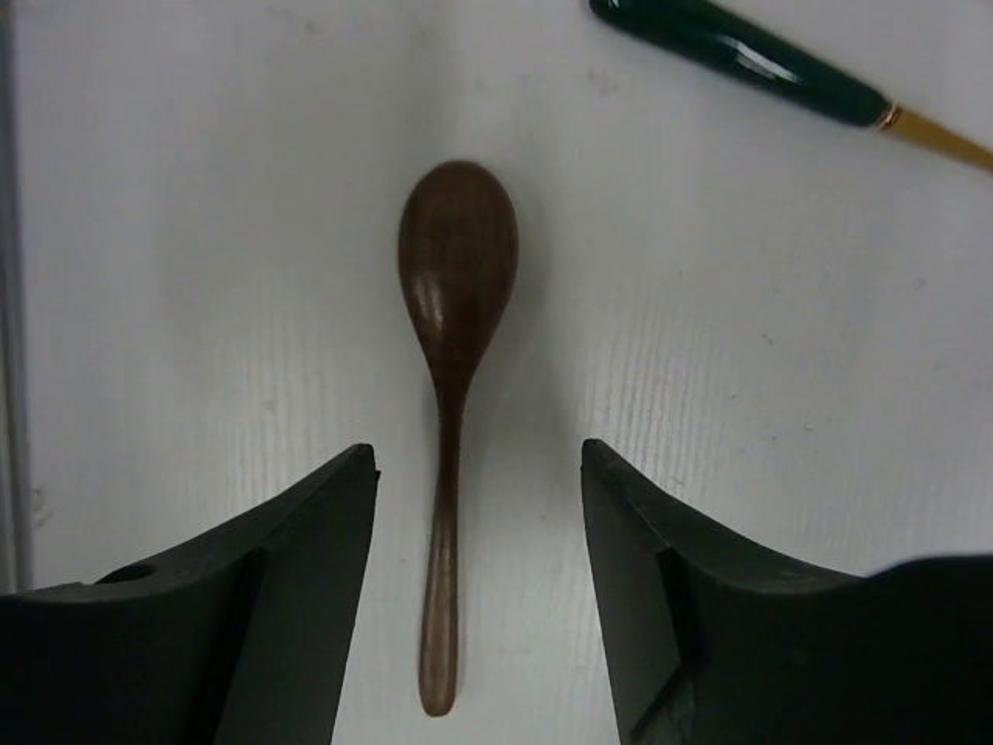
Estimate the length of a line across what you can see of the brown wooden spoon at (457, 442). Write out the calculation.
True span ≈ 15.1 cm
Edge pixels: (457, 162), (457, 677)
Span in pixels = 677 − 162 = 515 px
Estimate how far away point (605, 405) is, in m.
0.18
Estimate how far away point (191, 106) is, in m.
0.17
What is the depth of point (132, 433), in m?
0.18
